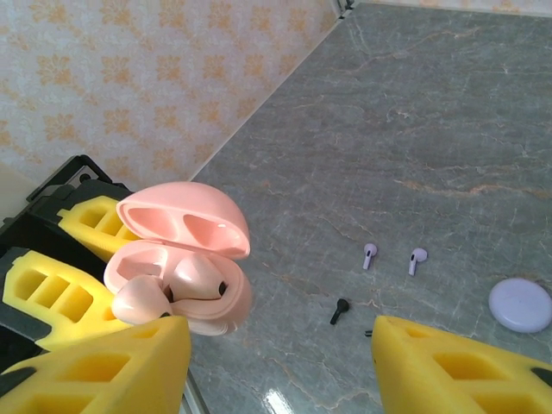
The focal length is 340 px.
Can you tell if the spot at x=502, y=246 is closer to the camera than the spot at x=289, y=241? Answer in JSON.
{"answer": true}
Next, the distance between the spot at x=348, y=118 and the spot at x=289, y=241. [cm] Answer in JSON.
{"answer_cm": 23.1}
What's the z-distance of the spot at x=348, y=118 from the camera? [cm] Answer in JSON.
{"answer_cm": 56.1}
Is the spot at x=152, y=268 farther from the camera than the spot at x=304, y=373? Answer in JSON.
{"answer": false}
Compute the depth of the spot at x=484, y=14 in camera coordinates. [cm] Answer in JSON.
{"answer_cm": 52.8}
